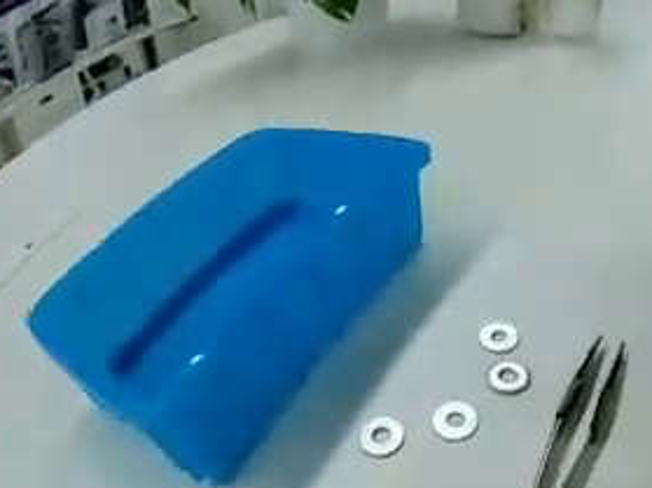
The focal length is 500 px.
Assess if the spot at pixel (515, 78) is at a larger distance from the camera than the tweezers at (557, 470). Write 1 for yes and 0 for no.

1

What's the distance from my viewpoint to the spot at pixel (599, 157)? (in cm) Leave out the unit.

29.6

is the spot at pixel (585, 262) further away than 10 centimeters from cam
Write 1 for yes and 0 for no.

1

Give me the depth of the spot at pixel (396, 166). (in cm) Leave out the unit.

23.9

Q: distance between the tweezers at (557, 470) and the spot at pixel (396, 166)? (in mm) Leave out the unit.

158

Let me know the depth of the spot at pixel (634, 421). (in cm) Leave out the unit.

14.0

